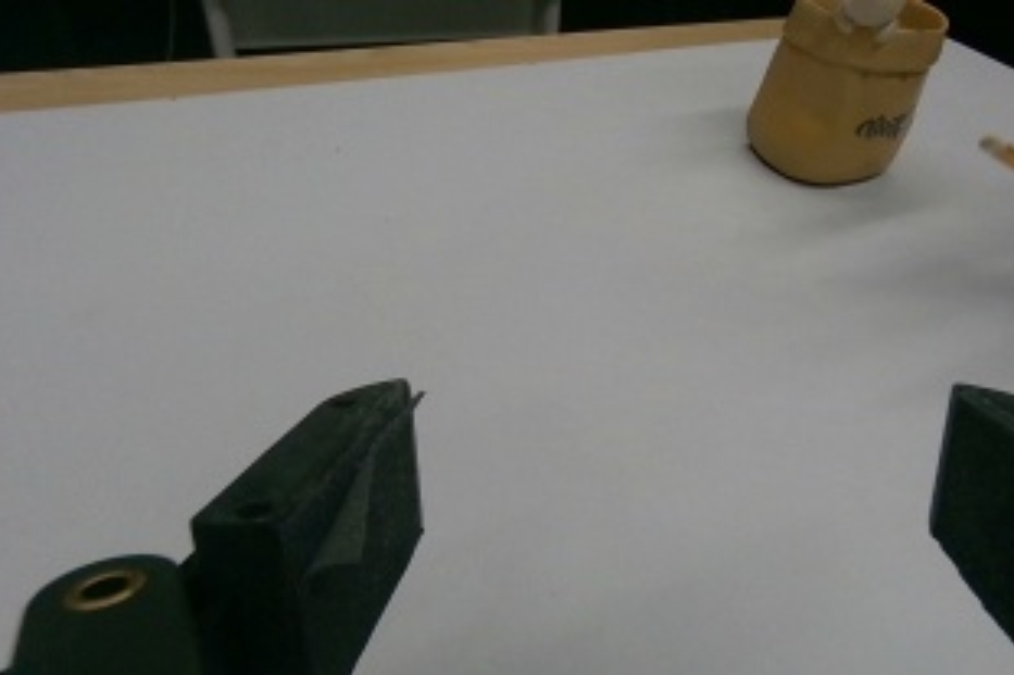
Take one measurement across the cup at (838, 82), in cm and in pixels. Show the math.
Physical span ≈ 8.0 cm
Edge pixels: (774, 56), (916, 115)
Span in pixels = √((916 - 774)² + (115 - 56)²) = 154 px
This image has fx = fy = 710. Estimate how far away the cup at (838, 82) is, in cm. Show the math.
Distance from the camera = focal length · physical span / span in pixels = 710 · 8.0 / 154 = 36.9 cm
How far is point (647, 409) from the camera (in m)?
0.240
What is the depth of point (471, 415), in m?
0.227
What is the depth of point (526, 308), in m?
0.270
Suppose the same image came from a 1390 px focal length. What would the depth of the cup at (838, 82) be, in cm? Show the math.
Distance from the camera = focal length · physical span / span in pixels = 1390 · 8.0 / 154 = 72.2 cm
